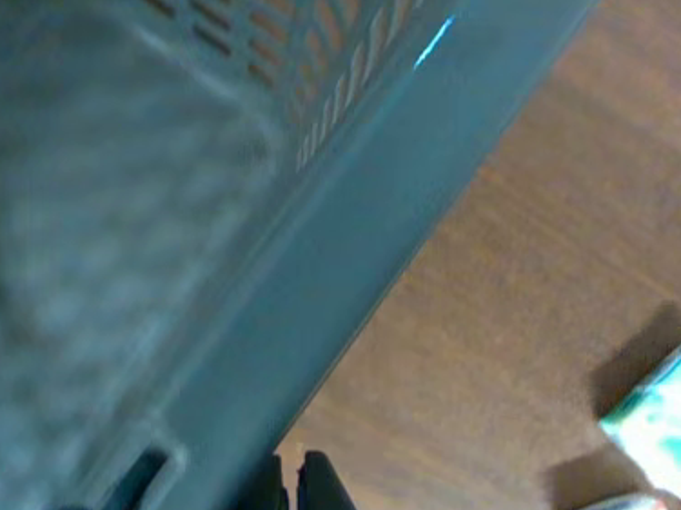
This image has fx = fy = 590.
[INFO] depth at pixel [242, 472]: 2.9 in
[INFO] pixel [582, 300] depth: 14.5 in
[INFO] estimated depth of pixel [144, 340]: 12.0 in
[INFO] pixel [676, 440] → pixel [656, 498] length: 1.4 in
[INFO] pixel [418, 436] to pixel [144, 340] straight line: 6.6 in
